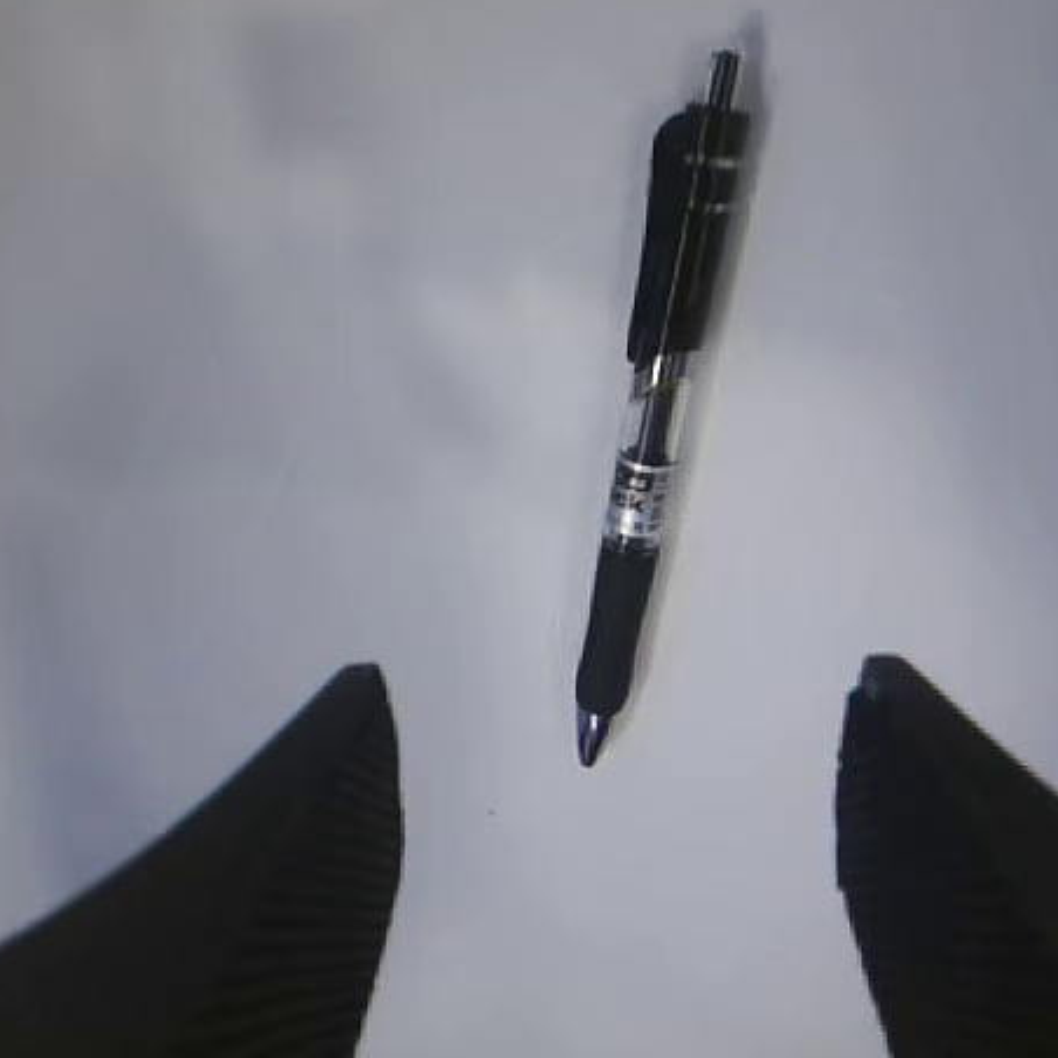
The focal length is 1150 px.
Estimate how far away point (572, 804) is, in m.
0.26
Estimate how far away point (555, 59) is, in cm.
21.2
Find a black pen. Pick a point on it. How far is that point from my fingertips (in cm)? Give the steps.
Where the fingertips would meet: at (608, 692), depth: about 12.1 cm
Black pen: at (701, 143), depth: about 19.8 cm
Ahead = object depth - fingertip depth = 19.8 - 12.1 = 7.7 cm
Right of the fingertips: about 1.5 cm
Down from the fingertips: about -7.8 cm
Straight-line distance = sqrt(ahead^2 + right^2 + down^2) = sqrt(7.7^2 + 1.5^2 + (-7.8)^2) = 11.1 cm
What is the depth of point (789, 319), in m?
0.21
